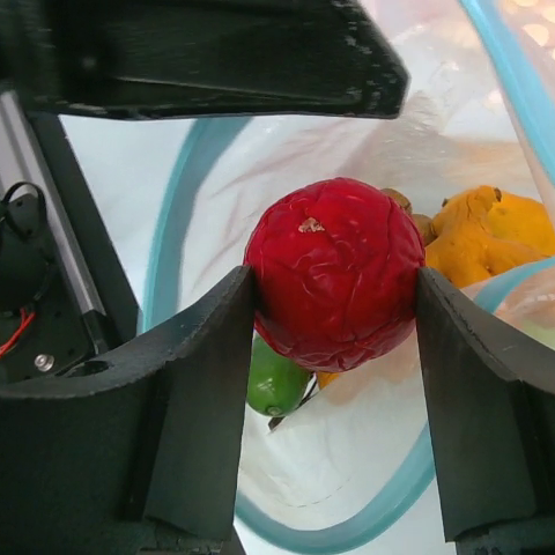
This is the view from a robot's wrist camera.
1. is the red fruit thinner than 9 centimetres across
yes
2. From this vantage point, how far off is the red fruit, in cm? A rough figure will do. Spell it out.
thirteen centimetres
